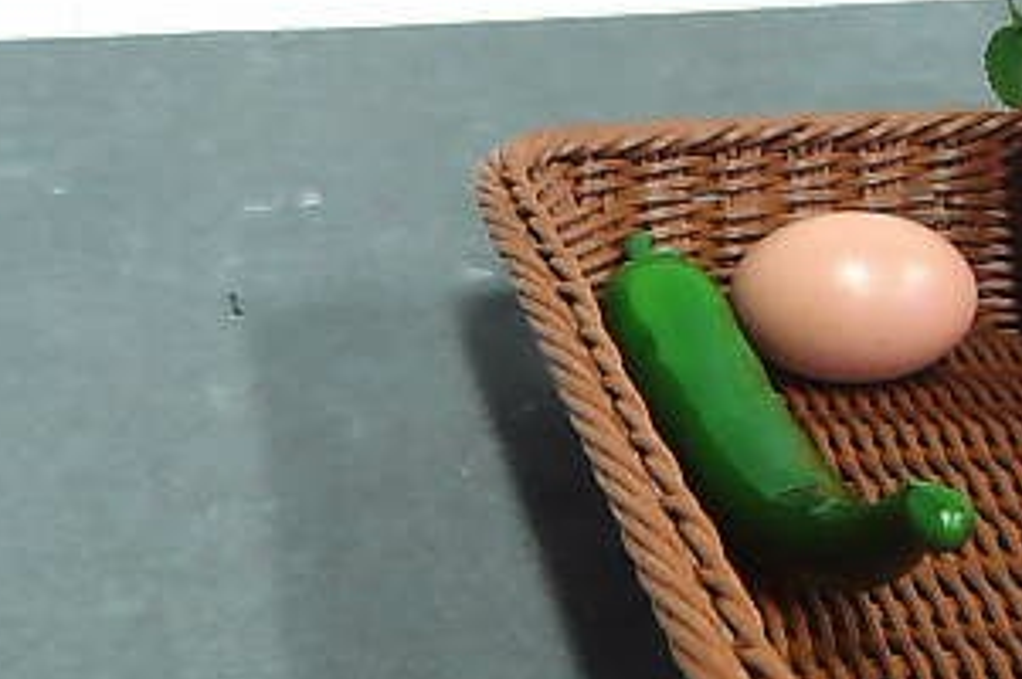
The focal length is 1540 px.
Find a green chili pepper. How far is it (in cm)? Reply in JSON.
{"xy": [775, 493], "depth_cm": 31.7}
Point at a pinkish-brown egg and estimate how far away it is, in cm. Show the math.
Position in the image: (850, 297)
Edges: (853, 212), (853, 381)
Apparent size = 381 - 212 = 169 px
True size: about 4.3 cm
Depth = focal length * true size / apparent size = 1540 * 4.3 / 169 = 39.2 cm
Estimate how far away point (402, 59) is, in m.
0.675
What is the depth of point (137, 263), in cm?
49.9
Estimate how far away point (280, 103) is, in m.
0.625
